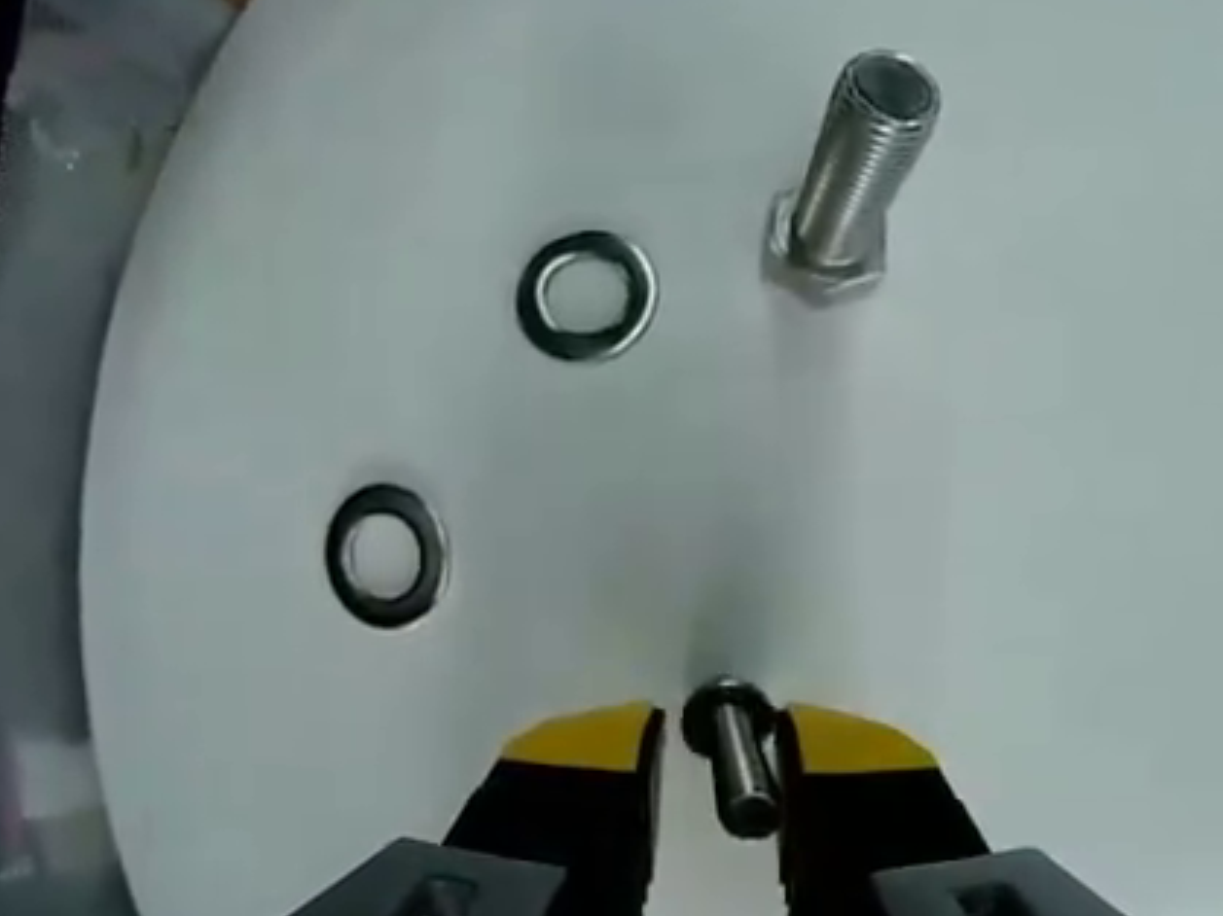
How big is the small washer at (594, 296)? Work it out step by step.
Real span ≈ 3.5 cm
Edge pixels: (518, 296), (655, 296)
Span in the image = 655 - 518 = 137 px
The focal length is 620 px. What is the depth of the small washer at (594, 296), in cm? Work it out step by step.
Depth = focal length × real span / span in the image = 620 × 3.5 / 137 = 15.8 cm
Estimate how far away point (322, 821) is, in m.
0.126
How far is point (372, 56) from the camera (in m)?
0.167
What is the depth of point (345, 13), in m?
0.173
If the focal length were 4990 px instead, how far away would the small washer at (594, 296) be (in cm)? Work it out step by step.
Depth = focal length × real span / span in the image = 4990 × 3.5 / 137 = 127.5 cm
